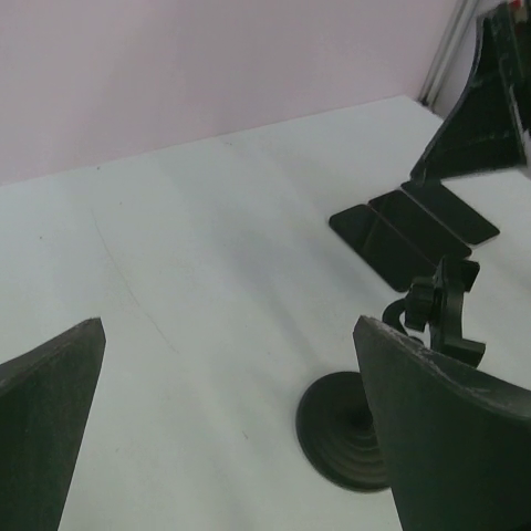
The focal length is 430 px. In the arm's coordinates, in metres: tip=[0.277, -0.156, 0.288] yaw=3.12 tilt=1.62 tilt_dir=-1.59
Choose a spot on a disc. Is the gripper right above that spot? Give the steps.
Disc: pixel (334, 419)
Where the gripper would land: (214, 518)
Error right in the image ≈ 0.111 m
Error up in the image ≈ 0.081 m
Image right, in the arm's axes = (cos(yaw), sin(yaw)) = (cos(3.12), sin(3.12)) = (-1.000, 0.022)
Image up, in the arm's axes = (-sin(yaw), cos(yaw)) = (-0.022, -1.000)
Move = error right × image right + error up × image up = 0.111 × (-1.000, 0.022) + 0.081 × (-0.022, -1.000) = (-0.113, -0.079) m
New position = tip + move = (0.277, -0.156) + (-0.113, -0.079) = (0.164, -0.235) m
Distance to move = √((-0.113)² + (-0.079)²) = 0.138 m
Lined up (within 0.02 m)? 0.138 ≥ 0.02, so no
